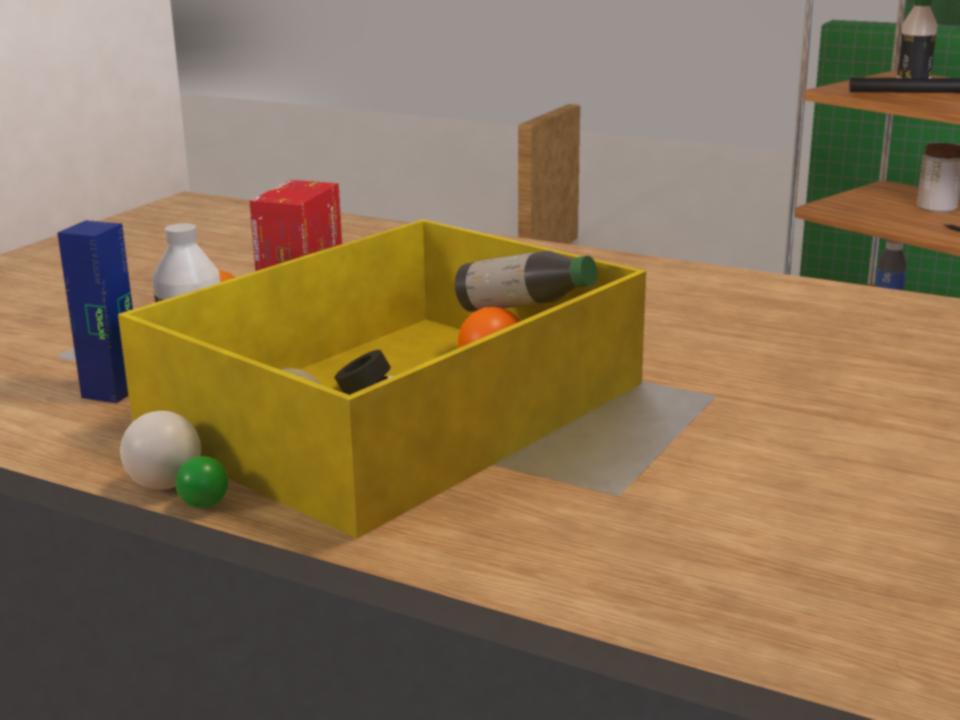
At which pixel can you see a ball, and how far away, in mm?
(201,482), 1013 mm

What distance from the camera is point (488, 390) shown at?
1.071 meters

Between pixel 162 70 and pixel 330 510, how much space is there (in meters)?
1.150

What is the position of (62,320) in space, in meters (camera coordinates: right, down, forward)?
(-0.489, -0.046, 1.462)

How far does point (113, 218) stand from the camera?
6.139 feet

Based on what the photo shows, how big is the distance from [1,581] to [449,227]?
810 millimetres

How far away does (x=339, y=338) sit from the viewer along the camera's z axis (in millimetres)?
1338

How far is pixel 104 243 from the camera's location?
3.894ft

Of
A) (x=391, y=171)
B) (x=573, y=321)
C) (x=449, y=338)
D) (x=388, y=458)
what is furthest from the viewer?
(x=391, y=171)

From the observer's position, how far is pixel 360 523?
98.5 centimetres

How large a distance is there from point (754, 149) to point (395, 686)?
5287 mm

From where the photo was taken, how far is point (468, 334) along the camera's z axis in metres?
1.244

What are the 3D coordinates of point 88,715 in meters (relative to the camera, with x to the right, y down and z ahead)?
(-0.199, 0.181, 0.636)

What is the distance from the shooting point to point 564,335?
1.139m

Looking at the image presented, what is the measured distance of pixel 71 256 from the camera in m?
1.189

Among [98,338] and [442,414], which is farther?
[98,338]

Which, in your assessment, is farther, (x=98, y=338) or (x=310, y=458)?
(x=98, y=338)

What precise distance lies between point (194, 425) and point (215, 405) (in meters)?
0.044
